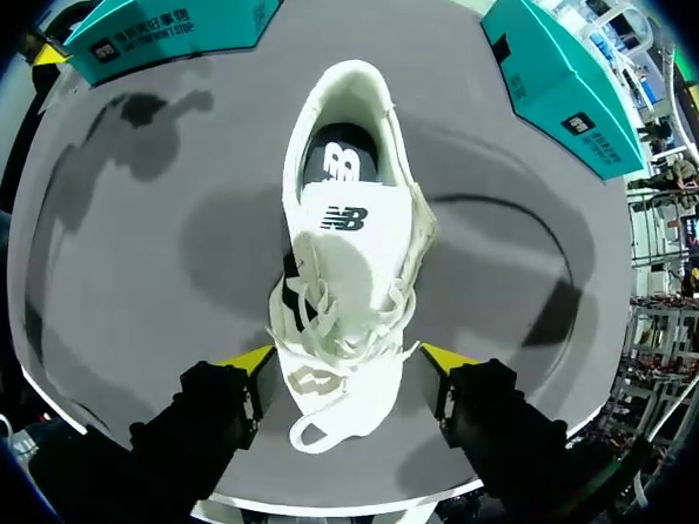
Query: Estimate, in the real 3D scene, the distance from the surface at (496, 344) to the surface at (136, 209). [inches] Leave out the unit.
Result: 17.9
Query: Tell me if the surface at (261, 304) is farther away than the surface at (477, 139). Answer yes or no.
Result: No.
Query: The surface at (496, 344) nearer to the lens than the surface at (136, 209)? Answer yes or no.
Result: No.
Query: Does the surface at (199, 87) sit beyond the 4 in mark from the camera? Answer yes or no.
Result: Yes.
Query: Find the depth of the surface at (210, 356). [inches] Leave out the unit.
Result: 8.3
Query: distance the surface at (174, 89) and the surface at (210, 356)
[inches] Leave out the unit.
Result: 13.1
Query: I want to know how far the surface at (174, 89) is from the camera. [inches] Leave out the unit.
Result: 8.1
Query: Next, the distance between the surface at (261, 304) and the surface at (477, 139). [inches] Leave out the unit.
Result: 12.6
